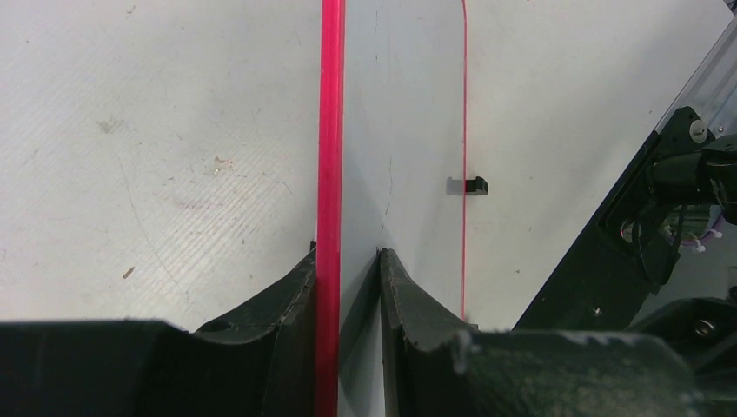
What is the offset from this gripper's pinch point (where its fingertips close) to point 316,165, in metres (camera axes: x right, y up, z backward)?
(-0.043, 0.063, -0.216)

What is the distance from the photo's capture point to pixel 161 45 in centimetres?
33.1

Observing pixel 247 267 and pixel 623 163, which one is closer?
pixel 247 267

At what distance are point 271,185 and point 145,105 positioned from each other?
129 millimetres

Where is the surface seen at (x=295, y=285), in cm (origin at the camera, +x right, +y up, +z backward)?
(-2.0, -2.0, -10.3)

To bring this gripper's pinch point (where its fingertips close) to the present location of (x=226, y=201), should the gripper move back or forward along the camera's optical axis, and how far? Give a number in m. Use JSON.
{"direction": "forward", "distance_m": 0.197}

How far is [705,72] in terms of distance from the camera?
484 millimetres

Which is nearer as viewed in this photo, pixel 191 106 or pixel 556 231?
pixel 191 106

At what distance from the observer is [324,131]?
0.362ft

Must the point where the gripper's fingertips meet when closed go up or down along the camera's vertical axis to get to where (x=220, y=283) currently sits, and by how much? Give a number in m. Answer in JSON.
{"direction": "down", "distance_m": 0.048}

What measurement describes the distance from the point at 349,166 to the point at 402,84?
78 millimetres

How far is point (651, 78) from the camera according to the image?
0.463 m

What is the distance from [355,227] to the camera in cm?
12.2

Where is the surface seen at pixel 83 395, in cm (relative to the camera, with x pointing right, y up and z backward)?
(-2.3, -1.5, -3.1)

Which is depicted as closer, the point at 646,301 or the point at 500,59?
the point at 500,59

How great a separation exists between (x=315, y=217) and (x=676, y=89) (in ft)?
1.591

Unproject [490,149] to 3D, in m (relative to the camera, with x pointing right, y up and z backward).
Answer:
(0.136, 0.070, -0.411)

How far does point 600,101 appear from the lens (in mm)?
445

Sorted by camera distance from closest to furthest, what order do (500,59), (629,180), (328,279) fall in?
1. (328,279)
2. (500,59)
3. (629,180)

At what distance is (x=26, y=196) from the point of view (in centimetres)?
30.9

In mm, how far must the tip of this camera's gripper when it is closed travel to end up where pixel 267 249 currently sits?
226

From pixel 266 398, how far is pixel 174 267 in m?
0.317

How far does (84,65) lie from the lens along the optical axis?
0.317m

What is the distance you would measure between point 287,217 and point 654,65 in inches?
19.14

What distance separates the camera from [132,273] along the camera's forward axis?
0.329 meters

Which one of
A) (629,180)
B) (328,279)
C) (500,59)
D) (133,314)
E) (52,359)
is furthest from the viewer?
(629,180)

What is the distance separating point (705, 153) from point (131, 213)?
1.876 feet
